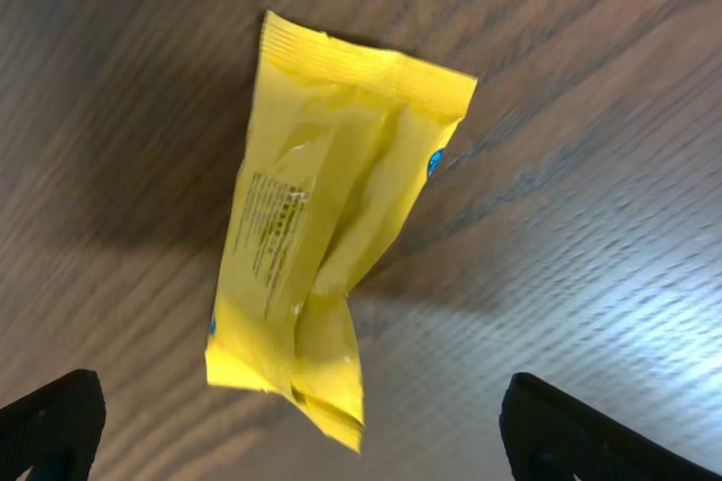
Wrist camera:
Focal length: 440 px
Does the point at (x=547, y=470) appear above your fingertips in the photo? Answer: No.
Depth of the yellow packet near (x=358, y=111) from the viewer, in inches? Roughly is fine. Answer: Around 5 inches.
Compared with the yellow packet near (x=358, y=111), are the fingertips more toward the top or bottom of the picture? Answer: Bottom.
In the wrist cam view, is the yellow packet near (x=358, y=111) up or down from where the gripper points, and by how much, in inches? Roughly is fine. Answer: Up 2 inches.
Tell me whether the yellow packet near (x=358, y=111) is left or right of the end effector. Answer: Right.
